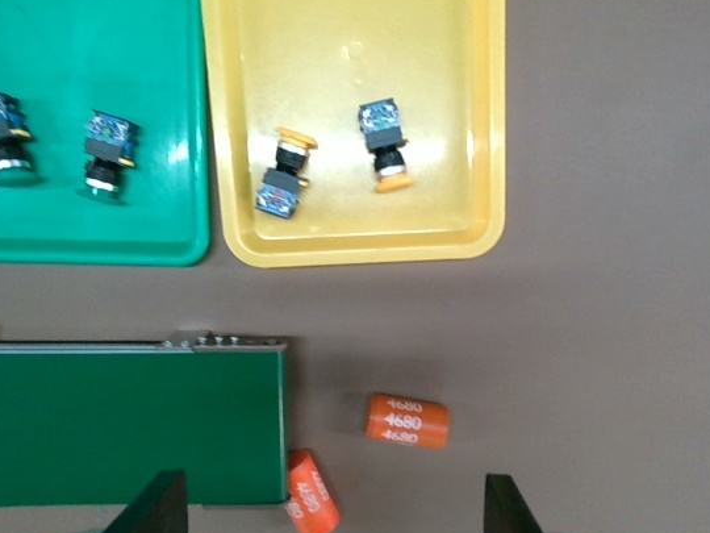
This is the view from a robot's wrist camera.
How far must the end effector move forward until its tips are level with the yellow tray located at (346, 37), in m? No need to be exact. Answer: 0.34
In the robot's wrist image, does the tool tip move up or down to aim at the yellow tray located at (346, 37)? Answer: up
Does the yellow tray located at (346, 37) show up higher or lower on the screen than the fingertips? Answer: higher
